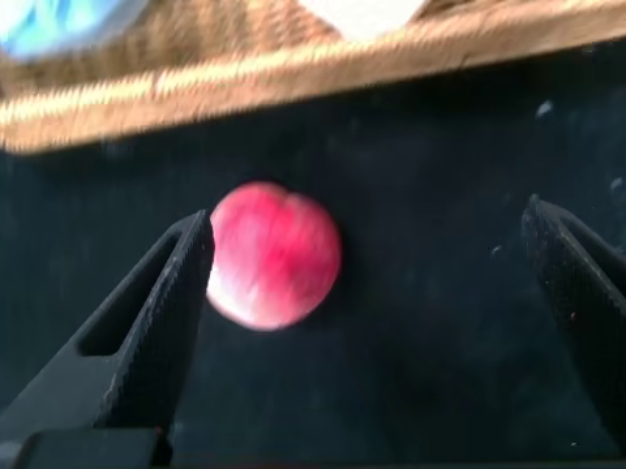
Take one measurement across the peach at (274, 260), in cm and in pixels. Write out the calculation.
Actual size: about 6.7 cm
Edge pixels: (272, 330), (277, 186)
Apparent size = sqrt((277 - 272)^2 + (330 - 186)^2) = 144 px
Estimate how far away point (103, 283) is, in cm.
24.9
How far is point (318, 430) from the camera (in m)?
0.26
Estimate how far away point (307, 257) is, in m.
0.18
